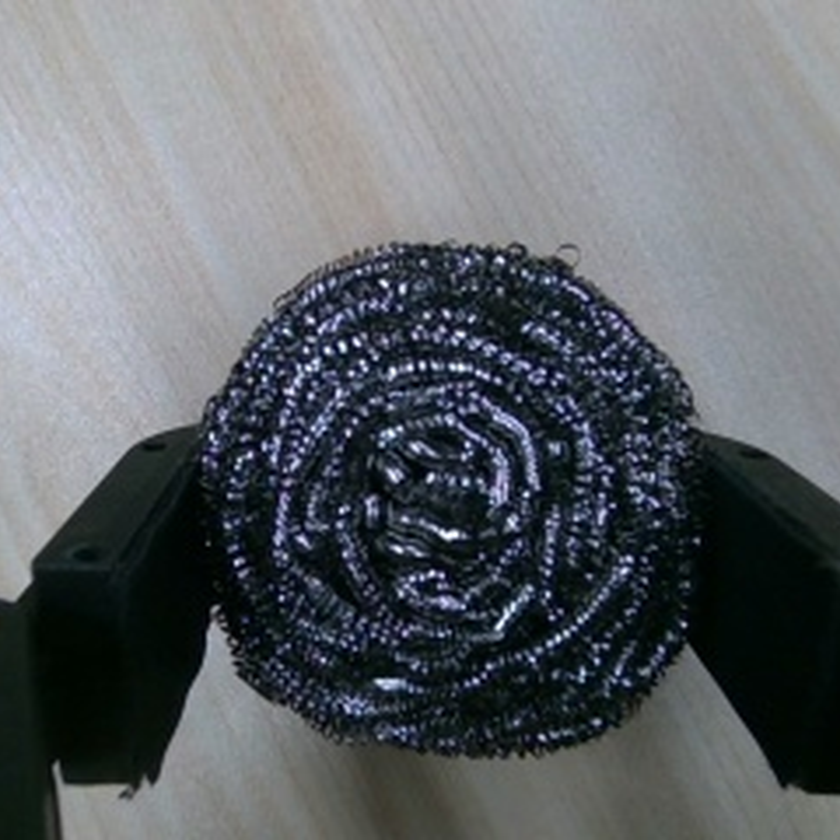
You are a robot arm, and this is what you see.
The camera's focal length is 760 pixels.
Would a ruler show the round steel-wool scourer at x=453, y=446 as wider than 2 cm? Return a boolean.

true

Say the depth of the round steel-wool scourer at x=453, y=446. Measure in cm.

about 7 cm

